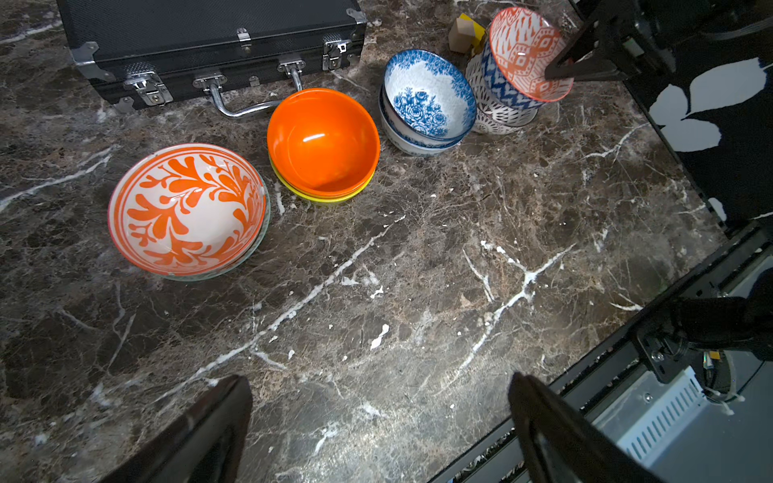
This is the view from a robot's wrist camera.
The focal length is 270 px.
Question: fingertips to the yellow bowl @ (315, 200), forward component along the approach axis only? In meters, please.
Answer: Around 0.191m.

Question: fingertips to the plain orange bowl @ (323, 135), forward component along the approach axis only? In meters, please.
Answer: Around 0.255m.

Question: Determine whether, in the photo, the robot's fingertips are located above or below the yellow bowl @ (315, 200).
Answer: Below.

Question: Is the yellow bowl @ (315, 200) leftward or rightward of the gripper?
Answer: Left.

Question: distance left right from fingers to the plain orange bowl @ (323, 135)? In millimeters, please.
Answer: 63mm to the left.

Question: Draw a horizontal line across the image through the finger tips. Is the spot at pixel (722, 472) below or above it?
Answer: Below.

